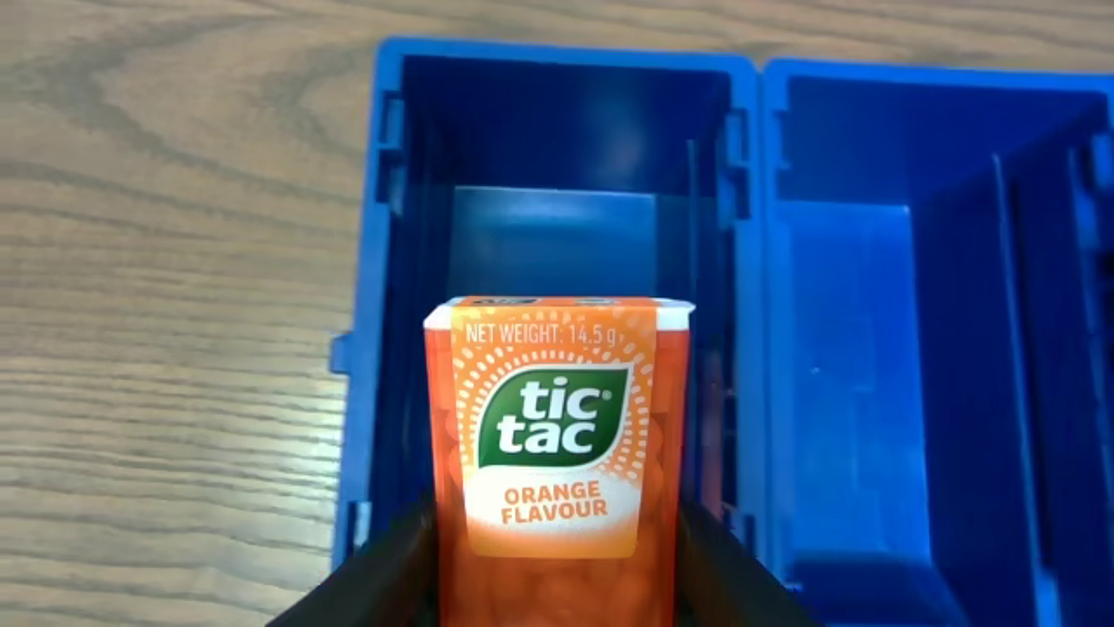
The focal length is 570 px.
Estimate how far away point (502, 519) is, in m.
0.08
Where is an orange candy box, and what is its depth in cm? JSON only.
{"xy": [561, 462], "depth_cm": 7.8}
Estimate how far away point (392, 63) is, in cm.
14.1
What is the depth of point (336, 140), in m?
0.22
